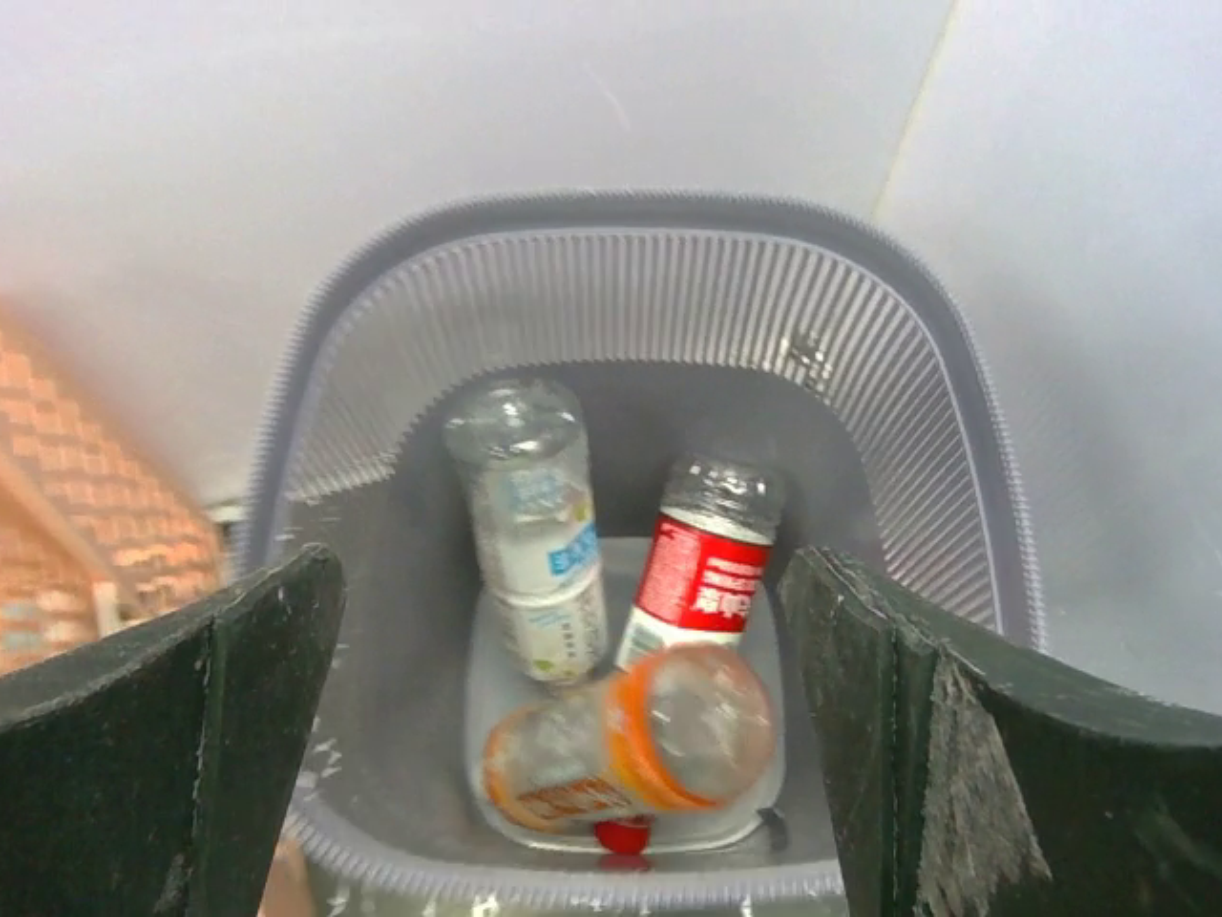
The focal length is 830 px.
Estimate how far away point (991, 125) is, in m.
0.407
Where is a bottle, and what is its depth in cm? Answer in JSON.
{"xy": [724, 495], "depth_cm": 43.4}
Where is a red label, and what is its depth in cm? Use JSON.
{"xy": [701, 574], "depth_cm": 43.0}
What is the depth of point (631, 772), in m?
0.375
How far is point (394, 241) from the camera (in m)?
0.320
